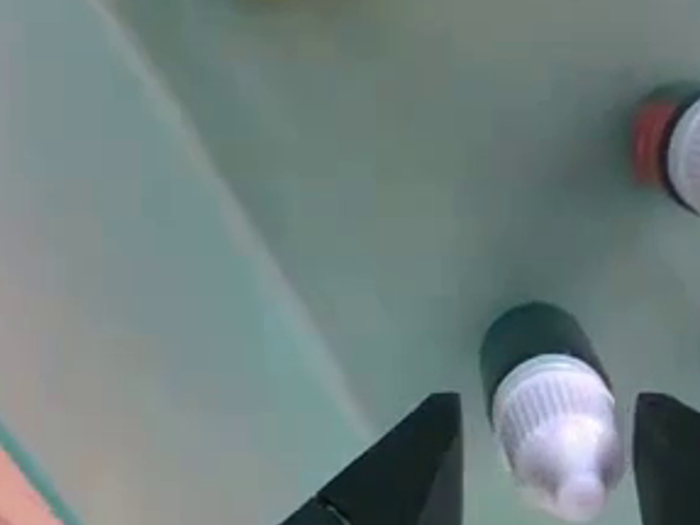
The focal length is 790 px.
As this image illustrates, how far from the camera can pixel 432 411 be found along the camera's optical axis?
99mm

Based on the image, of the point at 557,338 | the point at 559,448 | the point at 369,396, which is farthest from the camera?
the point at 369,396

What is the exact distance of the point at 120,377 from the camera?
14.6cm

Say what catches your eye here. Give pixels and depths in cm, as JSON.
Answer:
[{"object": "dark bottle", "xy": [550, 409], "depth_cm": 9.8}]

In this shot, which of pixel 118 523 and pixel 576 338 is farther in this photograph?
pixel 118 523

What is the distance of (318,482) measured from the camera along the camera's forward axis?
14.7cm

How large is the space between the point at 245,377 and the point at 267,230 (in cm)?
2.7

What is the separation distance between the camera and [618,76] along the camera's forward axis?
12.3cm

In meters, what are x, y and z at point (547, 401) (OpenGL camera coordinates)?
(0.025, -0.018, -0.100)

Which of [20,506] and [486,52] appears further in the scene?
[20,506]

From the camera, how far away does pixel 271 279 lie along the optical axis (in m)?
0.138

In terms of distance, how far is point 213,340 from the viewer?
14.2 centimetres

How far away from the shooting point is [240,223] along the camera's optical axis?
137 millimetres

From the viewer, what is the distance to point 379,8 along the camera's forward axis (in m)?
0.125

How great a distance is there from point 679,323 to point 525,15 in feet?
0.190

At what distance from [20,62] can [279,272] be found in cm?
5.0

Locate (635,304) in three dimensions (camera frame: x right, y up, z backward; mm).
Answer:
(49, -7, -132)

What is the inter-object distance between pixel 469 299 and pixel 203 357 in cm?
4.7
